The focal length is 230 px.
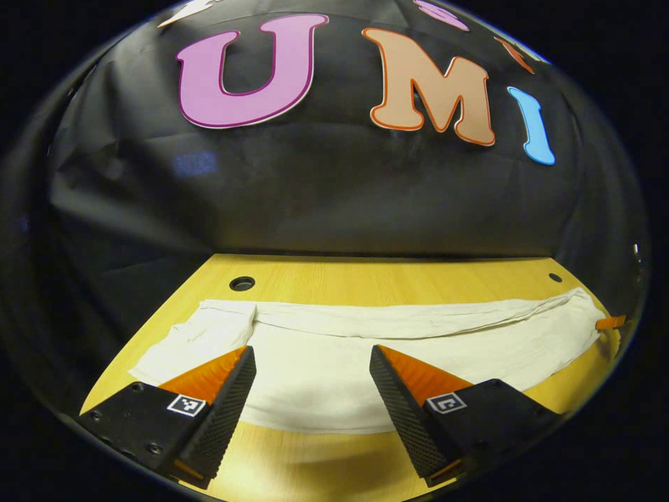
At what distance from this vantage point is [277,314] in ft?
1.123

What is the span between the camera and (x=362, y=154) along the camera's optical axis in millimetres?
376

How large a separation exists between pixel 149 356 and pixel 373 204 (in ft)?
1.669

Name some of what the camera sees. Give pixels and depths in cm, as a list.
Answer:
- trousers (365, 345): 28.9 cm
- wooden tabletop (356, 274): 48.5 cm

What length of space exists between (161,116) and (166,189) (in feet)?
0.657

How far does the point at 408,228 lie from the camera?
47.7 cm

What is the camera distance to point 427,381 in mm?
93

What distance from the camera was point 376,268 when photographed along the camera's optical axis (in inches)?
19.85

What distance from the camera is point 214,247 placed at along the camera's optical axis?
51.3 cm

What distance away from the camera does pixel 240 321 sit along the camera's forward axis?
31.8cm

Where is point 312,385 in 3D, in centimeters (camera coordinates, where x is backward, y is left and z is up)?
(-22.7, 2.2, -18.4)

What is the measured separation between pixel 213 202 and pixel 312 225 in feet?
0.754

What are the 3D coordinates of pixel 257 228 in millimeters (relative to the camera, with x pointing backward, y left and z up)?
(-484, 172, 58)

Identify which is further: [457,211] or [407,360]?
[457,211]

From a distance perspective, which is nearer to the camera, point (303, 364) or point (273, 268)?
point (303, 364)

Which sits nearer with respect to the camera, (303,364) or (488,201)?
(303,364)

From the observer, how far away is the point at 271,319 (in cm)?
33.0

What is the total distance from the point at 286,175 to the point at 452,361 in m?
0.454
